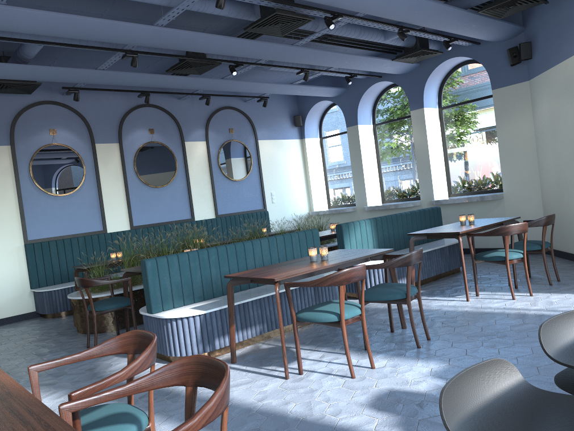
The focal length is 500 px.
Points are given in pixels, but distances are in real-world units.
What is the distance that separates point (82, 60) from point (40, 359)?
480 centimetres

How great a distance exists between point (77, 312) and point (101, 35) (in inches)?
129

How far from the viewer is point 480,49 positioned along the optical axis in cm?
826

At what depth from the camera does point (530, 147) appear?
7.84 m

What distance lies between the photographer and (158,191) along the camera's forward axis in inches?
366

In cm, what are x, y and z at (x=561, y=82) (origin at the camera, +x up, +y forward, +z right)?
(177, 673, 366)

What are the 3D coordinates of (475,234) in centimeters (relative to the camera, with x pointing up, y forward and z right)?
(-21, 549, 205)

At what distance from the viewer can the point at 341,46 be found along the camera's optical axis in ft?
28.0

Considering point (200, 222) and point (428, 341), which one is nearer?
point (428, 341)

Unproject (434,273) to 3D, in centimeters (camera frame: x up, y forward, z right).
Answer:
(-78, 675, 197)

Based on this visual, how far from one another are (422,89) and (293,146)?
11.1ft

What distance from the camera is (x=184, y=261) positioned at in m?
4.80

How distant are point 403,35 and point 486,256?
322 centimetres

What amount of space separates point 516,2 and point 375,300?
15.1 ft

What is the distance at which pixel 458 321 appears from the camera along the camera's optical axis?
15.6 ft

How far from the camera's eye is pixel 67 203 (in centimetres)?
824

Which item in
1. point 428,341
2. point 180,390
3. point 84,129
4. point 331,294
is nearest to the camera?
point 180,390

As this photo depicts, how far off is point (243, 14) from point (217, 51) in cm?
73

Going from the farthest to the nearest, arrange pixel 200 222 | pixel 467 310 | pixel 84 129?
pixel 200 222 → pixel 84 129 → pixel 467 310

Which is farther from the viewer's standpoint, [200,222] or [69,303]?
[200,222]

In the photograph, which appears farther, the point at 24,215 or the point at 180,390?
the point at 24,215

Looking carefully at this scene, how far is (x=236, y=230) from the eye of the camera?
10.3m

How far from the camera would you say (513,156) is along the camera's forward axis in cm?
805
